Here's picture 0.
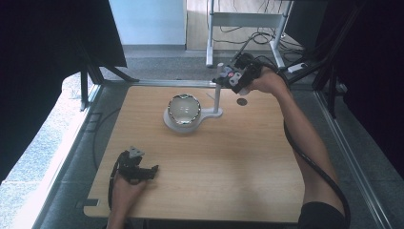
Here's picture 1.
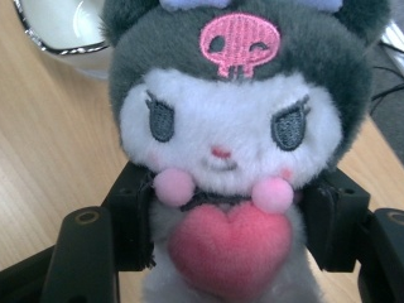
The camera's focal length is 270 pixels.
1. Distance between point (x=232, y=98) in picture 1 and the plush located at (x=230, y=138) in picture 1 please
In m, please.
0.010
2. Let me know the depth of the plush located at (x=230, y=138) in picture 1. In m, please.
0.072
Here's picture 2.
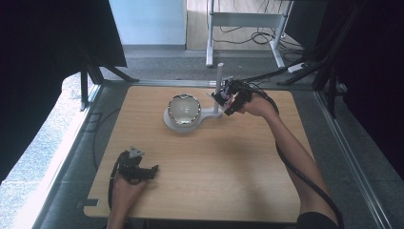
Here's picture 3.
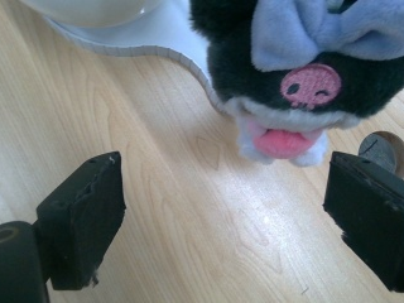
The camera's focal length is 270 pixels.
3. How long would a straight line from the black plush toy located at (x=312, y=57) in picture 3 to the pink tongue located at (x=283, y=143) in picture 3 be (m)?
0.054
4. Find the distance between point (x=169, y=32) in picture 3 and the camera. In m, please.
0.224
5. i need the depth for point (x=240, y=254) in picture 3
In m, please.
0.221
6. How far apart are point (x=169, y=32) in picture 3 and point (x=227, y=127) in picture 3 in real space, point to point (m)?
0.092
